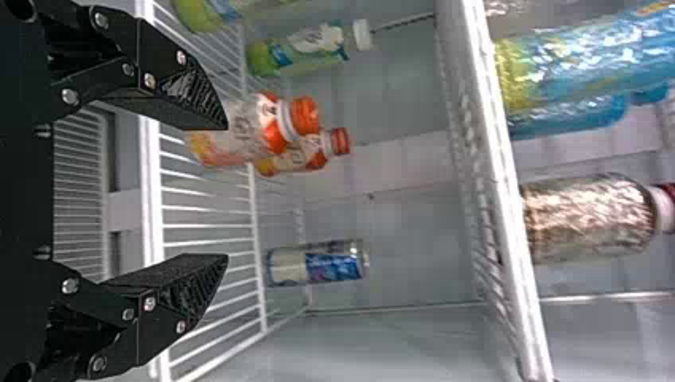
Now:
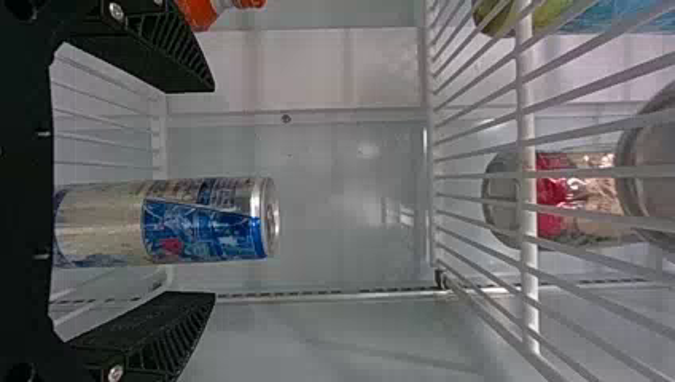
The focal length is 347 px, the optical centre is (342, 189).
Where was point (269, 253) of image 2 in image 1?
[364, 276]
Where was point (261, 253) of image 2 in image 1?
[359, 276]
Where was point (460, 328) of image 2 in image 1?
[482, 320]
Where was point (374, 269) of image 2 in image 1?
[437, 290]
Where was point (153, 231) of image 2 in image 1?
[310, 267]
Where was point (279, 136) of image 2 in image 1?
[367, 208]
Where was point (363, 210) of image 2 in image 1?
[425, 251]
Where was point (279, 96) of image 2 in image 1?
[365, 185]
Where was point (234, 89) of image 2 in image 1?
[339, 185]
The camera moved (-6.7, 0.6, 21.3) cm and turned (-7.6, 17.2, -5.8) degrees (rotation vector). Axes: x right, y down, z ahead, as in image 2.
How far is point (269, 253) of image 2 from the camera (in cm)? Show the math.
Match in image 1: (364, 276)
Lens distortion: small
With the camera's turn undone = (364, 276) rotated by (7.6, -17.2, 5.8) degrees = (252, 226)
Parallax in y = 226 - 253 = -27 px
Pixels from centre = 226 - 189 = 37 px
Depth = (focal length × move down - pixels from centre × move ahead) / parallax = (347 × 0.6 - 37 × 21.3) / (-27) = (208.2 - 788.1) / (-27) = -579.9 / (-27) = 21.5 cm
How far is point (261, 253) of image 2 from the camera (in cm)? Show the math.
Match in image 1: (359, 276)
Lens distortion: small
With the camera's turn undone = (359, 276) rotated by (7.6, -17.2, 5.8) degrees = (247, 226)
Parallax in y = 226 - 253 = -27 px
Pixels from centre = 226 - 189 = 37 px
Depth = (focal length × move down - pixels from centre × move ahead) / parallax = (347 × 0.6 - 37 × 21.3) / (-27) = (208.2 - 788.1) / (-27) = -579.9 / (-27) = 21.5 cm
